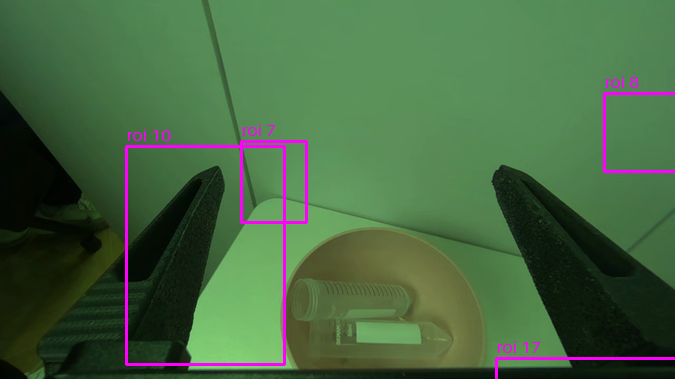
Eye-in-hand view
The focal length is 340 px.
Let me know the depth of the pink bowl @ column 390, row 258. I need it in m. Approx. 0.31 metres.
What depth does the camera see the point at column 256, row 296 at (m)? Approx. 0.35 metres.
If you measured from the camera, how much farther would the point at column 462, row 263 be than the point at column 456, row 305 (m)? Approx. 0.10 metres.
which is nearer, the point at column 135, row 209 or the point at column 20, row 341 The point at column 135, row 209.
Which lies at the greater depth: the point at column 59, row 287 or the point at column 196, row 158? The point at column 59, row 287.
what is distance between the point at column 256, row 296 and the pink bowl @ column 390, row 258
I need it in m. Approx. 0.15 metres.
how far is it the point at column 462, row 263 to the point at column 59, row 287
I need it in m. Approx. 1.31 metres.
